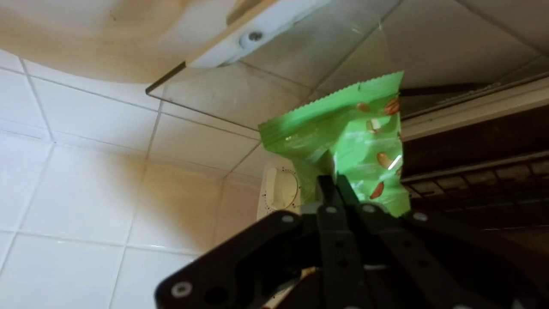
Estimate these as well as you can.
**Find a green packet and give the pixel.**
364,141

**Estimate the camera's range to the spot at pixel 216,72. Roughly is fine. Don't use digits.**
Ten inches.

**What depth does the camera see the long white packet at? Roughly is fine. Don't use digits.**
Not in frame.

